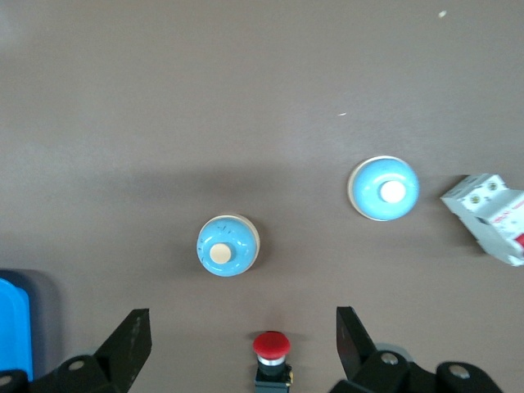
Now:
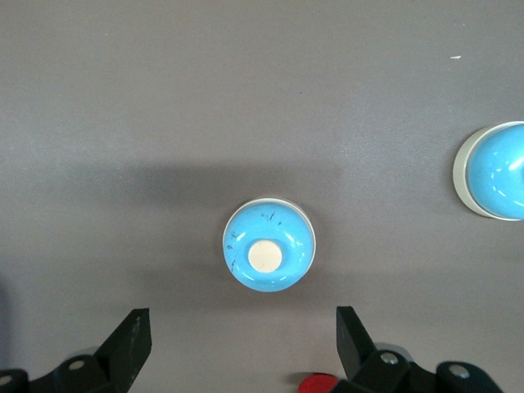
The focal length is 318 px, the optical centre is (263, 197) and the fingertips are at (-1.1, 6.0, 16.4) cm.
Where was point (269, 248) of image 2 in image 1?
[222, 248]
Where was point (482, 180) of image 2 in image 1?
[361, 194]
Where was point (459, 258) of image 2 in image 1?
[356, 247]
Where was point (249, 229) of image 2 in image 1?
[210, 237]
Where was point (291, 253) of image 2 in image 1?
[238, 250]
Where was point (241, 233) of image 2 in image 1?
[206, 239]
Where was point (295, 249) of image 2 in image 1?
[240, 248]
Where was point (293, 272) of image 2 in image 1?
[241, 262]
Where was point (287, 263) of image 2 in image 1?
[236, 257]
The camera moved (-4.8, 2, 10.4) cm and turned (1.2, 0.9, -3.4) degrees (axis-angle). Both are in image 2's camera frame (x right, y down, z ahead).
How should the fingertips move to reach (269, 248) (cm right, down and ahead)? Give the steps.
Same point in image 1: (222, 248)
Lens distortion: small
Without the rotation = (222, 248) rotated by (-1.2, -0.9, 3.4) degrees = (214, 252)
Disparity in x = 214 − 269 = -55 px
Pixels from centre = 214 − 263 = -49 px
Depth = (focal length × move right − pixels from centre × move ahead) / disparity = (318 × (-4.8) − (-49) × 10.4) / (-55) = (-1526.4 − (-509.6)) / (-55) = -1016.8 / (-55) = 18.5 cm
Right of the camera = (x − centre x) × depth / focal length = (269 − 263) × 18.5 / 318 = 0.3 cm
Down from the camera = (y − centre y) × depth / focal length = (248 − 197) × 18.5 / 318 = 3.0 cm
From the fingertips = (right, down, depth) − fingertips = (0.3, 3.0, 18.5) − (-1.1, 6.0, 16.4) = (1.4, -3.0, 2.1) cm
Between the fingers? no
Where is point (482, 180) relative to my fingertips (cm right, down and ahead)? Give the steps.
Same point in image 1: (361, 194)
Lens distortion: small
Without the rotation = (361, 194) rotated by (-1.2, -0.9, 3.4) degrees = (355, 206)
Disparity in x = 355 − 482 = -127 px
Pixels from centre = 355 − 263 = 92 px
Depth = (focal length × move right − pixels from centre × move ahead) / disparity = (318 × (-4.8) − 92 × 10.4) / (-127) = (-1526.4 − 956.8) / (-127) = -2483.2 / (-127) = 19.6 cm
Right of the camera ≈ 13.7 cm
Down from the camera ≈ -1.1 cm
From the fingertips = (right, down, depth) − fingertips = (13.7, -1.1, 19.6) − (-1.1, 6.0, 16.4) = (14.8, -7.1, 3.2) cm
Between the fingers? no
